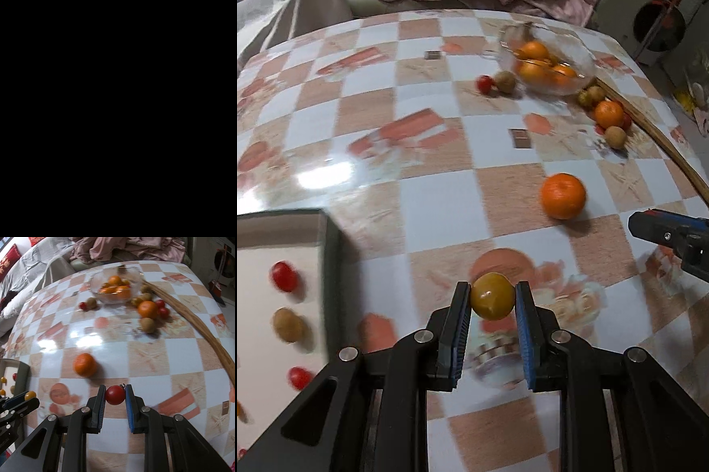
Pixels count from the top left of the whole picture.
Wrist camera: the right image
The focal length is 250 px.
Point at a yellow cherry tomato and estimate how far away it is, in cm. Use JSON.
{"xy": [492, 301], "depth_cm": 10.9}
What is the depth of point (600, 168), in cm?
24.3
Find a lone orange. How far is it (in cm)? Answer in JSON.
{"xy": [562, 196], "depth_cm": 18.4}
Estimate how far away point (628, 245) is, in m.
0.21
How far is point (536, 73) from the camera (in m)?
0.24
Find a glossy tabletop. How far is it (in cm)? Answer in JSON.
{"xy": [426, 207], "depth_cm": 19.1}
